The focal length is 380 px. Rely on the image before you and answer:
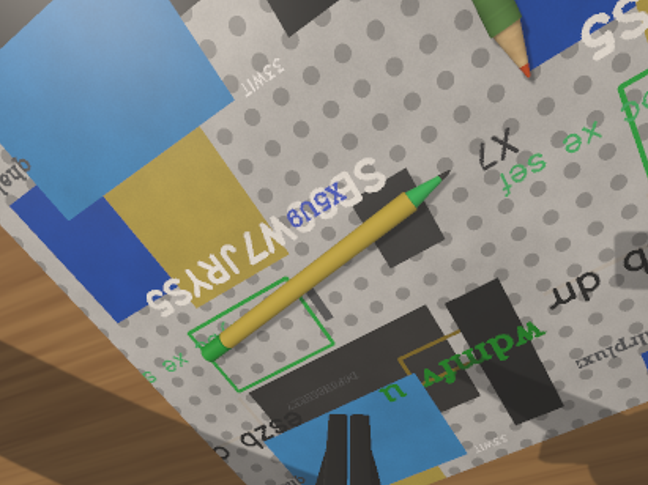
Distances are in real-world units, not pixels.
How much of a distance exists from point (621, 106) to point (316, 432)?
21.0cm

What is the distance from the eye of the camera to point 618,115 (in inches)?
5.79

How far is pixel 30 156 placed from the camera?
6.93 inches

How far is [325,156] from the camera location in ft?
0.536

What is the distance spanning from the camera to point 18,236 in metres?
0.189

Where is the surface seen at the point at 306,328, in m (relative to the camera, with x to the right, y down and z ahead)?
(-0.008, 0.044, 0.190)

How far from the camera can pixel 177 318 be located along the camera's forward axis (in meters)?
0.196

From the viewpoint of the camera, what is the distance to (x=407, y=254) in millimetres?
173

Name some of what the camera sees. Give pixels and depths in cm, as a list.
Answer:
- pen (322, 268): 16.9 cm

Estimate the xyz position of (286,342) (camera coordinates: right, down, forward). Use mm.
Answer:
(-19, 52, 194)

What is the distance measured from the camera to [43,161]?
176 mm

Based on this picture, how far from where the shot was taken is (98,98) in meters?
0.165

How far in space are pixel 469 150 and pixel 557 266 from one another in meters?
0.068
